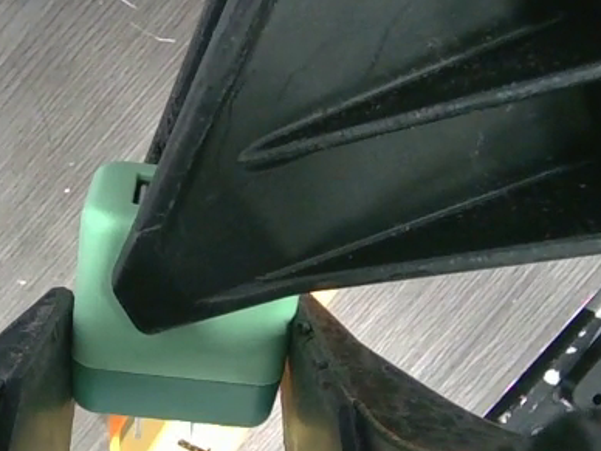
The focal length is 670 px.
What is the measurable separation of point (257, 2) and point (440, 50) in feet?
0.083

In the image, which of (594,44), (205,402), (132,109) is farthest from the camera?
(132,109)

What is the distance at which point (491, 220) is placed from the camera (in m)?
0.099

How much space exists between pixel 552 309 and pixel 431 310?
64 mm

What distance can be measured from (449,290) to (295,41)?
0.266 meters

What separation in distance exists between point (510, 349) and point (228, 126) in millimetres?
292

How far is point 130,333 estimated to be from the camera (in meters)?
0.118

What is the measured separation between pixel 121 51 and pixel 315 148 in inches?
8.23

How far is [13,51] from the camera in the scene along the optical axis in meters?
0.264

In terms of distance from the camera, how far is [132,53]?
0.914 feet

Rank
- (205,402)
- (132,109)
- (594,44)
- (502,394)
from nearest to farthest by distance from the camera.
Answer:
(594,44) < (205,402) < (132,109) < (502,394)

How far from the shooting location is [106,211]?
11.0 cm

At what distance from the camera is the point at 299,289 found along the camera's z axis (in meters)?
0.107

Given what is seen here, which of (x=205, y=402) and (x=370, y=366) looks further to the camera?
(x=205, y=402)

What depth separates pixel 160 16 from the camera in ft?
0.919

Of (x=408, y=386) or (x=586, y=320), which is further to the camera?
(x=586, y=320)

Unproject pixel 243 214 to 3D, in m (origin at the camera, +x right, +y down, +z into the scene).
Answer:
(-0.009, -0.002, 0.101)

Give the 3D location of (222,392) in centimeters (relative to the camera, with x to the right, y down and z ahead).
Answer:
(-1.5, 3.2, 12.7)

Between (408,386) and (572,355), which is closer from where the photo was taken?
(408,386)

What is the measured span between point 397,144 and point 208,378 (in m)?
0.058

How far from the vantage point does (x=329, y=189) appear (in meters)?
0.100

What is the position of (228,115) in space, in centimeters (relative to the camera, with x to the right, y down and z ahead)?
(-1.0, -1.5, 9.3)

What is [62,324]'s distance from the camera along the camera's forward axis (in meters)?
0.115
